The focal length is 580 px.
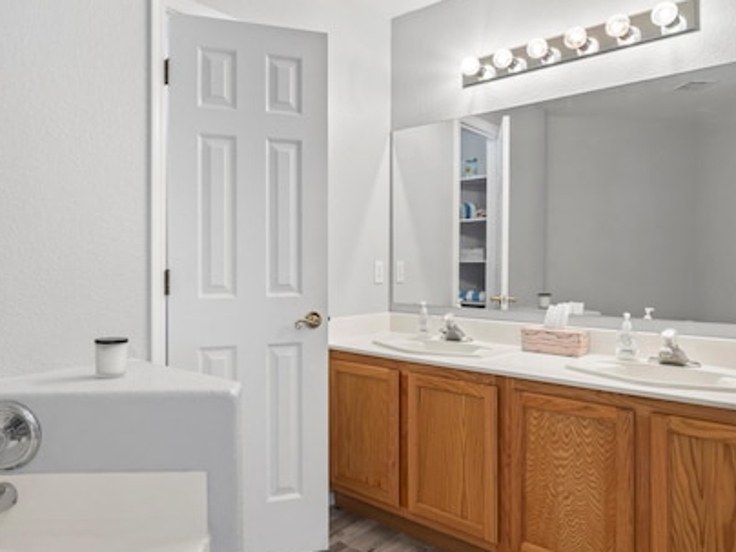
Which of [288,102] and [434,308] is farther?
[434,308]

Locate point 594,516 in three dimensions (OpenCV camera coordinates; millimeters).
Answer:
(737, 794, 1982)

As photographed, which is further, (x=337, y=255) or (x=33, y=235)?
(x=337, y=255)

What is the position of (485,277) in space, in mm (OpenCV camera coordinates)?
(553, 10, 2850)

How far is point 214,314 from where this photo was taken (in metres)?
2.17

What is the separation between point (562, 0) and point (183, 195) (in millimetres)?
1862

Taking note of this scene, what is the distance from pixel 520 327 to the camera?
8.83 feet

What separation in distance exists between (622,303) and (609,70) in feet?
3.18

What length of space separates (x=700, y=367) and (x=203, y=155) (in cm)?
196

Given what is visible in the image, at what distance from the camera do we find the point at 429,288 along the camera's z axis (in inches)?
121

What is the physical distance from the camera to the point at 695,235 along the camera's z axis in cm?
229

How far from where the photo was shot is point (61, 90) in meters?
1.63

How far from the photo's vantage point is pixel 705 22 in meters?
2.29

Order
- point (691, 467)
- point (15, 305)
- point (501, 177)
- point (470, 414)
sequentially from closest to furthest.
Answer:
point (15, 305), point (691, 467), point (470, 414), point (501, 177)

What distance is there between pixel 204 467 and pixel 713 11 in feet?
7.78

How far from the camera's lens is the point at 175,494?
49.5 inches

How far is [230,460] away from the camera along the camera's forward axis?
129 cm

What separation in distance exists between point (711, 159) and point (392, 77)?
1.63m

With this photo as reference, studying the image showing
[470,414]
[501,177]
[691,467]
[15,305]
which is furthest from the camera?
[501,177]

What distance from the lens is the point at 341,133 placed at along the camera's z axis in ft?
9.75

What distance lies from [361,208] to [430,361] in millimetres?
1037

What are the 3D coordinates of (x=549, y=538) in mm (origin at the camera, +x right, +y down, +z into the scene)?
(622, 916, 2079)

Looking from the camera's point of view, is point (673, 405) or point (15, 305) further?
point (673, 405)
